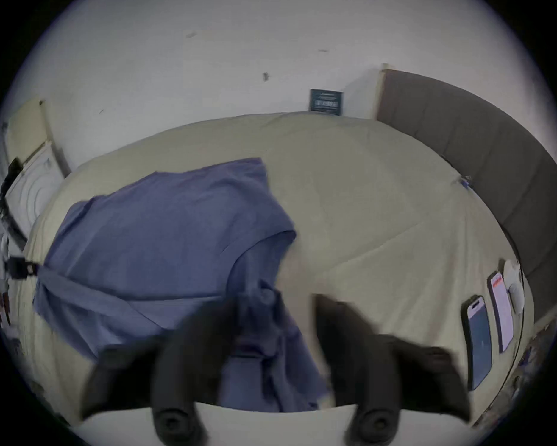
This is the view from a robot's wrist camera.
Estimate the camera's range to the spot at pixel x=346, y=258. Roughly 18.1 cm
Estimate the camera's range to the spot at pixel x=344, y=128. Roughly 48.8 cm
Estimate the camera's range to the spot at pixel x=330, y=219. Roughly 21.9 cm
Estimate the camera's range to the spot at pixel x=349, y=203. Roughly 23.8 cm
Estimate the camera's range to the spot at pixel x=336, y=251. Roughly 18.7 cm
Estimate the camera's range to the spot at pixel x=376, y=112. Roughly 66.7 cm
